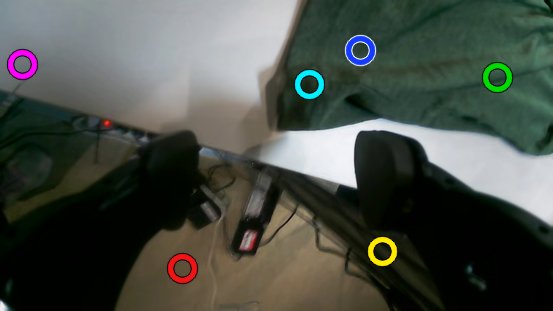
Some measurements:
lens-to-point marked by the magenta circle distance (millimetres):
84
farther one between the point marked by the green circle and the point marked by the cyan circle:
point marked by the green circle
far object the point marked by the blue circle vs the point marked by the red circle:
point marked by the red circle
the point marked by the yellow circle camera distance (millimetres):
343
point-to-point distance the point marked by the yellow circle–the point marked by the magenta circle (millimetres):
395
